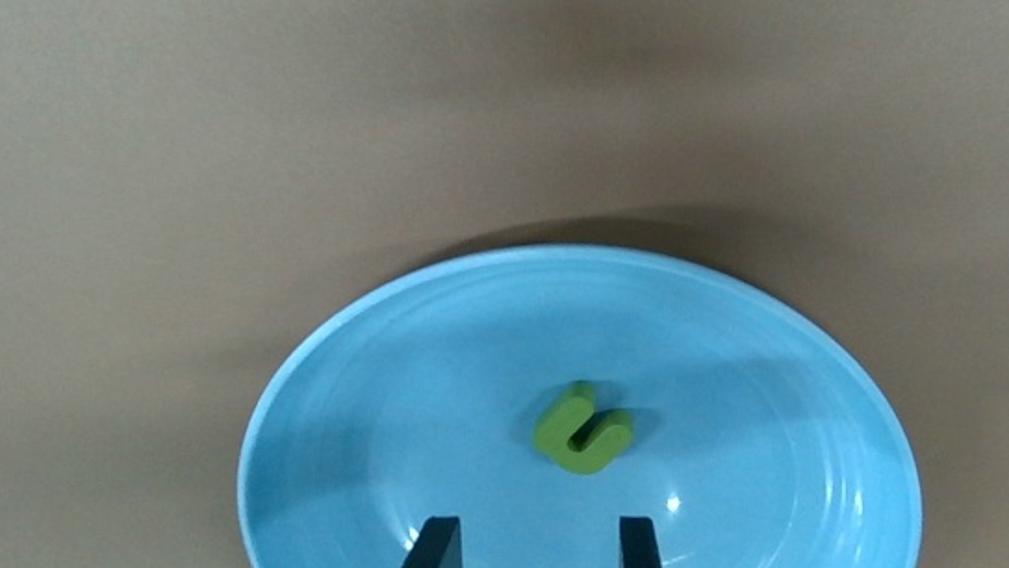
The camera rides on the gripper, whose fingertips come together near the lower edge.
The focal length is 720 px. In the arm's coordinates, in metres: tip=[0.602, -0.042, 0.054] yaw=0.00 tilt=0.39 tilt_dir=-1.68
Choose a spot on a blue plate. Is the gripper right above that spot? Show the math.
Blue plate: at (768, 463)
Spot straight below the gripper: (553, 424)
Error right in the image ≈ 0.064 m
Error up in the image ≈ -0.018 m
Image right, in the arm's axes = (cos(yaw), sin(yaw)) = (cos(0.00), sin(0.00)) = (1.000, 0.000)
Image up, in the arm's axes = (-sin(yaw), cos(yaw)) = (0.000, 1.000)
Move = error right * image right + error up * image up = 0.064 * (1.000, 0.000) + (-0.018) * (0.000, 1.000) = (0.064, -0.018) m
Goal = tip + move = (0.602, -0.042) + (0.064, -0.018) = (0.666, -0.060) m
Length of the move = sqrt(0.064^2 + (-0.018)^2) = 0.066 m
Lined up (within 0.02 m)? 0.066 >= 0.02, so no
